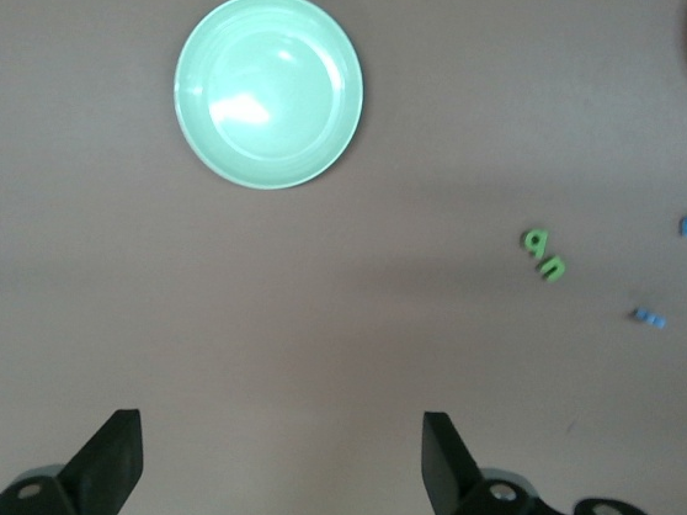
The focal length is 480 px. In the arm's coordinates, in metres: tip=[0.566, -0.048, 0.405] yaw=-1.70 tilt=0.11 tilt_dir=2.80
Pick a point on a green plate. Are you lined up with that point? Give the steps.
Green plate: pixel (267, 80)
Where the gripper would land: (310, 244)
Gap right in the image ≈ -0.043 m
Gap up in the image ≈ 0.184 m
Image right, in the arm's axes = (cos(yaw), sin(yaw)) = (cos(-1.70), sin(-1.70)) = (-0.129, -0.992)
Image up, in the arm's axes = (-sin(yaw), cos(yaw)) = (0.992, -0.129)
Move = gap right · image right + gap up · image up = -0.043 · (-0.129, -0.992) + 0.184 · (0.992, -0.129) = (0.188, 0.019) m
New position = tip + move = (0.566, -0.048) + (0.188, 0.019) = (0.754, -0.029) m
Distance to move = √(0.188² + 0.019²) = 0.189 m
Lined up (within 0.02 m)? 0.189 ≥ 0.02, so no
